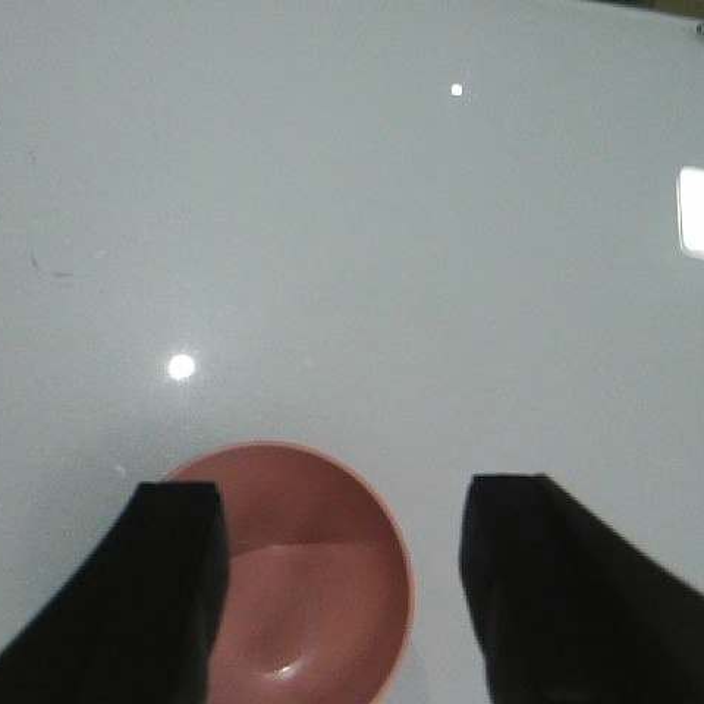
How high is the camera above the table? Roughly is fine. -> Approximately 38 cm.
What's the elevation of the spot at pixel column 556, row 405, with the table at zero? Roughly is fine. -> Approximately 0 cm.
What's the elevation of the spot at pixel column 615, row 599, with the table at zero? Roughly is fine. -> Approximately 30 cm.
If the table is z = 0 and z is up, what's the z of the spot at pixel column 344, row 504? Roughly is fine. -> Approximately 5 cm.
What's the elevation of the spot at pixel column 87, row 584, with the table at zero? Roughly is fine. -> Approximately 29 cm.
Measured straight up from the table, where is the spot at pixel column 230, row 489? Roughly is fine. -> Approximately 4 cm.
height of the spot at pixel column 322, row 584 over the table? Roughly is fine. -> Approximately 2 cm.
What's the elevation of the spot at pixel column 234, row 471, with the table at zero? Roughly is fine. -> Approximately 5 cm.
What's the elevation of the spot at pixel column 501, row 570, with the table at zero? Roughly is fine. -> Approximately 29 cm.
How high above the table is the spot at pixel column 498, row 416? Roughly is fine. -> Approximately 0 cm.
